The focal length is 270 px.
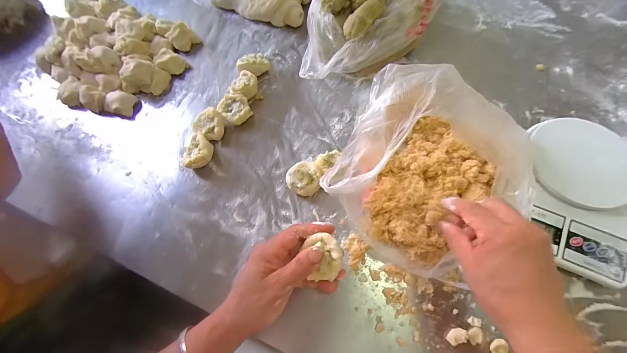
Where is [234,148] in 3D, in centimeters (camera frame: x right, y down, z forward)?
(-12.7, -4.5, 43.4)

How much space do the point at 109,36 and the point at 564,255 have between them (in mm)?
784

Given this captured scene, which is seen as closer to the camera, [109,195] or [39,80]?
[109,195]

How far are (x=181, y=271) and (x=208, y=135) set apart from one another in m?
0.202

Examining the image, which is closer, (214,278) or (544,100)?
(214,278)

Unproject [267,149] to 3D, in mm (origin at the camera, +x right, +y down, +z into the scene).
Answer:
(-74, -44, 435)

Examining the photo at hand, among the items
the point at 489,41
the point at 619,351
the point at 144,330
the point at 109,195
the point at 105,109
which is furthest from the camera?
the point at 144,330

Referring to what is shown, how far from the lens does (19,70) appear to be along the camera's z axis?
50.5 cm

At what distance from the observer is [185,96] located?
1.574 ft

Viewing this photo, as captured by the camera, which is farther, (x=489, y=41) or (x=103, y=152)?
(x=489, y=41)

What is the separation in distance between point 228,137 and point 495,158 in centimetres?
37.0

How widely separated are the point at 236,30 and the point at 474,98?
0.441 meters

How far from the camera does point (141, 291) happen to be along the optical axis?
0.622 meters

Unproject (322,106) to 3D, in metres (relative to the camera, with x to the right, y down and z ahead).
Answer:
(0.015, -0.120, 0.464)

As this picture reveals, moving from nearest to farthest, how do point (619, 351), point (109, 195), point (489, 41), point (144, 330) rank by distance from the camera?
point (619, 351), point (109, 195), point (489, 41), point (144, 330)

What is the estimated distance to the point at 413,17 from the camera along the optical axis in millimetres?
414

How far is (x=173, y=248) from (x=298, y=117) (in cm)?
27.2

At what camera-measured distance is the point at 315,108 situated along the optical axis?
463 millimetres

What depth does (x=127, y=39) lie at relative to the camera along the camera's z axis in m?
0.461

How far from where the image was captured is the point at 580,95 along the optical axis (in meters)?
0.455

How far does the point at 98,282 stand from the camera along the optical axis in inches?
20.04

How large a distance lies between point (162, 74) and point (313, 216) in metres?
0.366

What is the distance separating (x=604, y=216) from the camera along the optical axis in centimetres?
34.9
